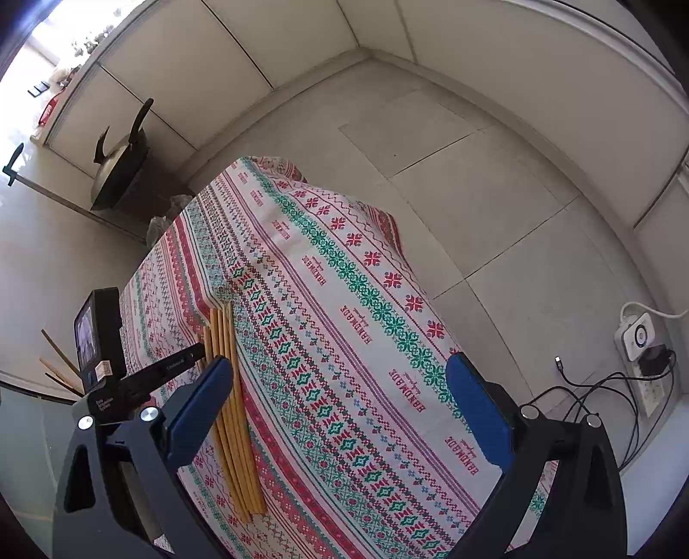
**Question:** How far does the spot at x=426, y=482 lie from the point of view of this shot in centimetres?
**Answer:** 15.5cm

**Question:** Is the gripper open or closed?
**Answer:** The gripper is open, with a wide gap between its two blue-padded fingers.

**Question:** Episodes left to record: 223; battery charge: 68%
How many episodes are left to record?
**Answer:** 223 episodes

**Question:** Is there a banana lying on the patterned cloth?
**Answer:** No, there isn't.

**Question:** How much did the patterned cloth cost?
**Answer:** Can't tell from the photo.

